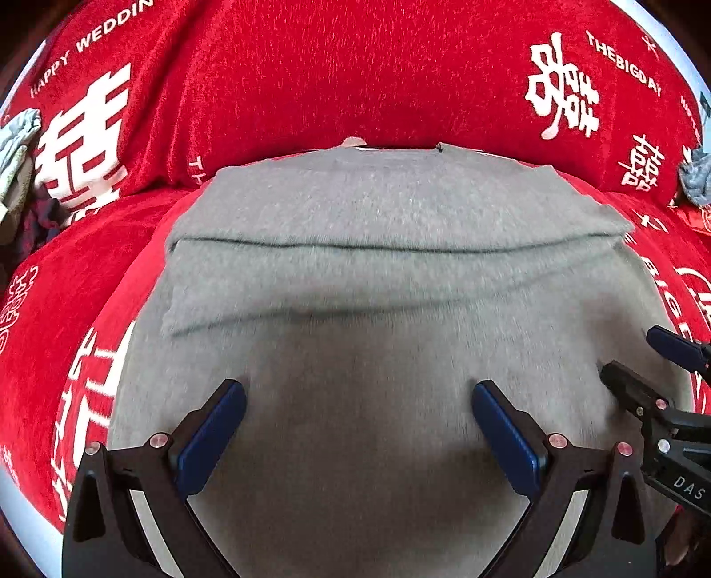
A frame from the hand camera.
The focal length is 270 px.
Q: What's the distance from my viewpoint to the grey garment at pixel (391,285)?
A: Somewhere near 137mm.
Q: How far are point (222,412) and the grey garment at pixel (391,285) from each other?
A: My estimate is 97mm.
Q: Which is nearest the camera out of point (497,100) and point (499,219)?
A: Should be point (499,219).
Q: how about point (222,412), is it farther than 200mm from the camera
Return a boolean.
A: False
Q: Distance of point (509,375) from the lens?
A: Approximately 111mm.
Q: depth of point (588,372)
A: 106mm or so.
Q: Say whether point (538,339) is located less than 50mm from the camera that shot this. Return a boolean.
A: False
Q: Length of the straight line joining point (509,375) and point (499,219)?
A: Around 109mm, point to point.
